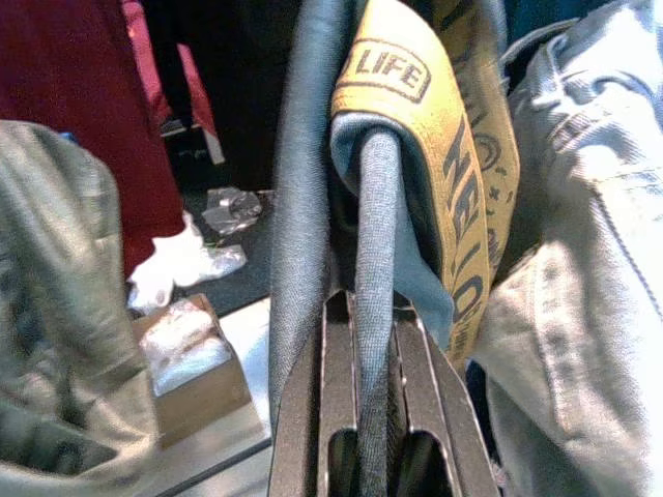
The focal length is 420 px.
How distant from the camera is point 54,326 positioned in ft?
0.660

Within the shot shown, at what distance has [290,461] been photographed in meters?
0.062

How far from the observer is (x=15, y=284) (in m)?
0.178

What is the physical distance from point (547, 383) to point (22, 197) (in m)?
0.230

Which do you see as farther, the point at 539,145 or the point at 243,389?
the point at 243,389

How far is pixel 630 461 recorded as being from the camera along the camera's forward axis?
134 mm

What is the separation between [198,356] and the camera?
0.858 meters

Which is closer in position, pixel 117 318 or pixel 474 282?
pixel 474 282

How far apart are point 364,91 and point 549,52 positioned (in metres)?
0.129

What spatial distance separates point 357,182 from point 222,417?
96.7cm

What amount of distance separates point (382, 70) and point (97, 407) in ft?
0.751

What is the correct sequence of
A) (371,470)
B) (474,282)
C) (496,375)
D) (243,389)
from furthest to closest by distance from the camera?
(243,389) → (496,375) → (474,282) → (371,470)

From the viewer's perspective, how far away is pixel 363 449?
7.5 centimetres

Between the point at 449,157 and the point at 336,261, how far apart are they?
37 millimetres

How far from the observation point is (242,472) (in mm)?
855

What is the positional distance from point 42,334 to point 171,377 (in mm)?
685

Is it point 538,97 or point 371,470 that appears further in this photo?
point 538,97

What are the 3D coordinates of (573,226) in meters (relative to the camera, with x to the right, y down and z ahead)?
(0.093, -0.008, 0.164)

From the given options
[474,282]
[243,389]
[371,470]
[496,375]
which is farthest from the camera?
[243,389]

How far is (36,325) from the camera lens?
0.196 m

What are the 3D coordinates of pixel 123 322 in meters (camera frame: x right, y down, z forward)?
(-0.114, 0.042, 0.227)

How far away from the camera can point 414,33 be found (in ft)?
0.324

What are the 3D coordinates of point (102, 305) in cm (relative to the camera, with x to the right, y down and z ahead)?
(-11.7, 3.0, 21.0)
